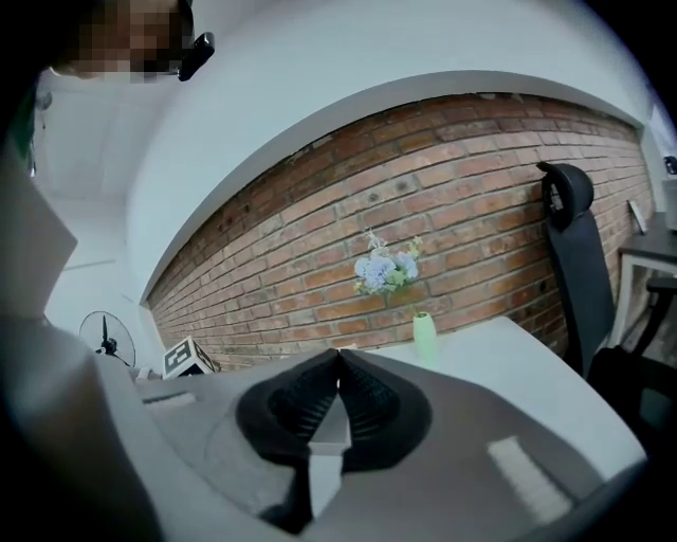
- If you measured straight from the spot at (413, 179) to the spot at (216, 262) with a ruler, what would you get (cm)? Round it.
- Roughly 88 centimeters in a straight line.
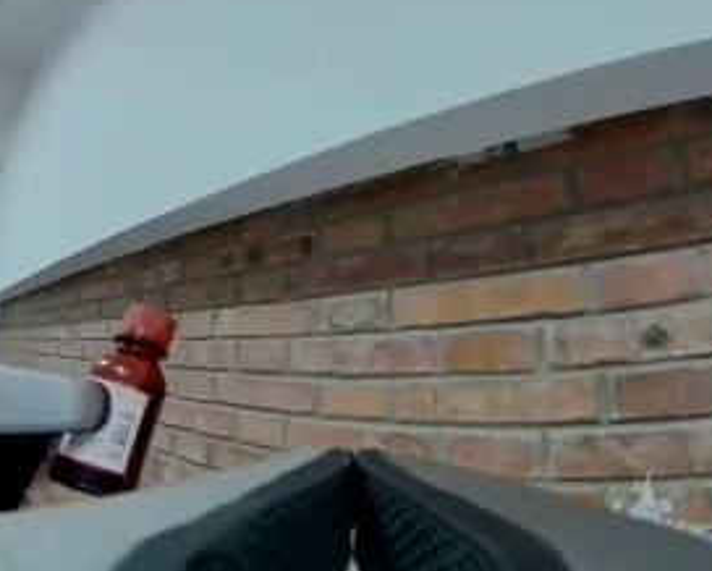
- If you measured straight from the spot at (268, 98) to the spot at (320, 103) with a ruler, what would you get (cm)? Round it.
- Roughly 11 centimeters in a straight line.
